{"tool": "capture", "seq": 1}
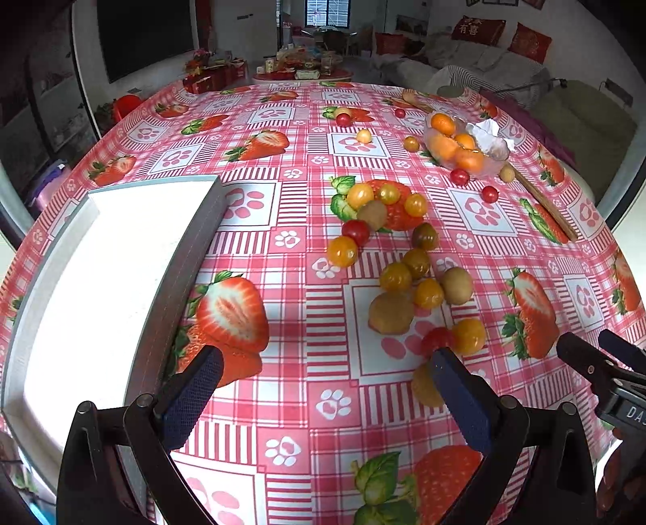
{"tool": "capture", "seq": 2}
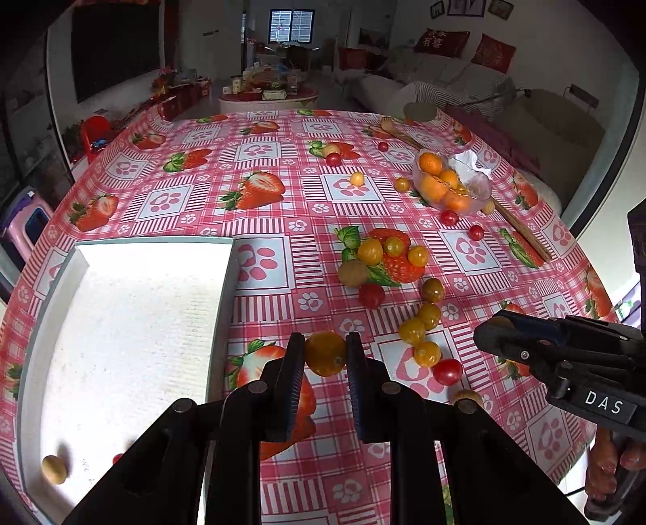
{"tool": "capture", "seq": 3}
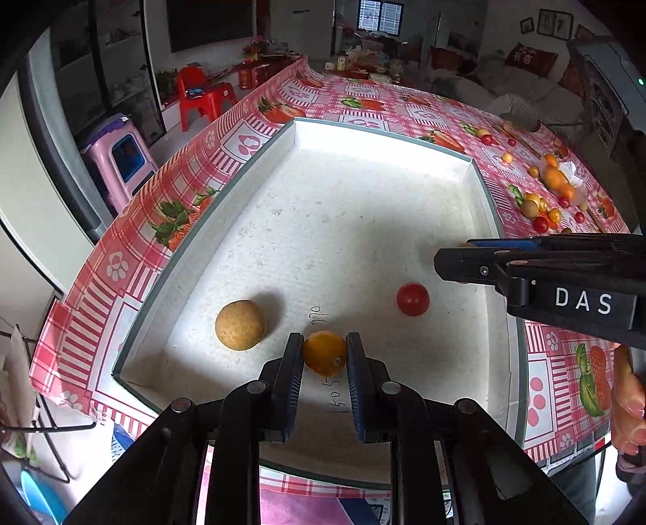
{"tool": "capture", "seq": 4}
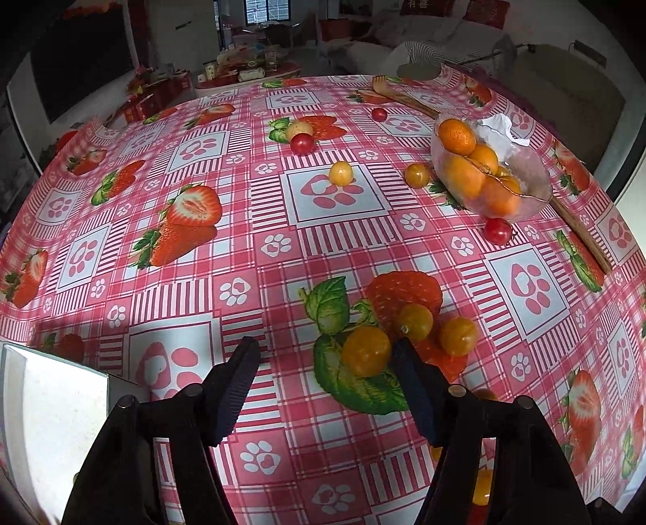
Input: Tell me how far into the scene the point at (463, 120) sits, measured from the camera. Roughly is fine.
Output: 18 centimetres
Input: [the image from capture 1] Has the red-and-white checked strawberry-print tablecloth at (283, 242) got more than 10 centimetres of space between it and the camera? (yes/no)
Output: yes
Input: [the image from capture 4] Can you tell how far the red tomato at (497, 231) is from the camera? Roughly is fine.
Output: 15 centimetres
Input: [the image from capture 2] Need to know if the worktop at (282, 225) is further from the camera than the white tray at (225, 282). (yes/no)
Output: yes
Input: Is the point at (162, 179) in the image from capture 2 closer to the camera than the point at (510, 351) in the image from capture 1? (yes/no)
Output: no
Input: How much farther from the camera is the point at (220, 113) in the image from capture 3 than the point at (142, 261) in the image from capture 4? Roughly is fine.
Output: 130 centimetres
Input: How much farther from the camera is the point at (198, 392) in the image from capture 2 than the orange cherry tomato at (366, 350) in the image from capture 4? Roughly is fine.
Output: 4 centimetres
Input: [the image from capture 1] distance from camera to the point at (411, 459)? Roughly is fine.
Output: 11 centimetres
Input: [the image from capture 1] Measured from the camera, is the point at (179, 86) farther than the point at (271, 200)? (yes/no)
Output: yes
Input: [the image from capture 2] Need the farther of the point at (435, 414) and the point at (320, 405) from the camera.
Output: the point at (320, 405)
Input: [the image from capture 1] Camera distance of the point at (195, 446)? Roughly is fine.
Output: 11 centimetres
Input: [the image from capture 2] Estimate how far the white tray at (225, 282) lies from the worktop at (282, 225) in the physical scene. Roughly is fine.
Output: 11 centimetres
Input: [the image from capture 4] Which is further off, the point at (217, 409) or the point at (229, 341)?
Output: the point at (229, 341)
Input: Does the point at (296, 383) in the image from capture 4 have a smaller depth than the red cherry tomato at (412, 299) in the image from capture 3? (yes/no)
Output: yes
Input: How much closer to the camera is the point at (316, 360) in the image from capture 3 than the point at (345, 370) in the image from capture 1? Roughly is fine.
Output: 3 centimetres
